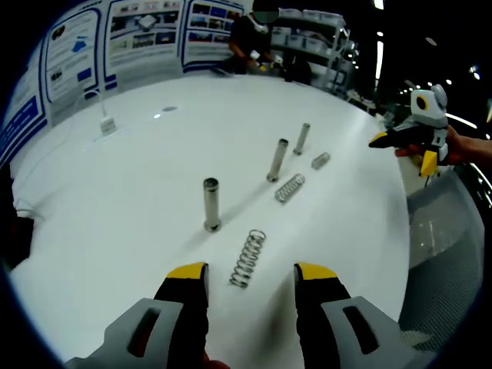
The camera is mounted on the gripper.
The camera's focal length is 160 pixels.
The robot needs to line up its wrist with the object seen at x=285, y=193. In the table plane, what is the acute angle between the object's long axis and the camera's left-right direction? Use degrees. Roughly 47 deg.
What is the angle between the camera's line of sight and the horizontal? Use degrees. Roughly 44 deg.
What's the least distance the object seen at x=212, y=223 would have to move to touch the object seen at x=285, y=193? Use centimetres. Roughly 6.9 centimeters.
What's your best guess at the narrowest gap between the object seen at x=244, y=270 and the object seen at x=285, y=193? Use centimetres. Roughly 4.8 centimeters.
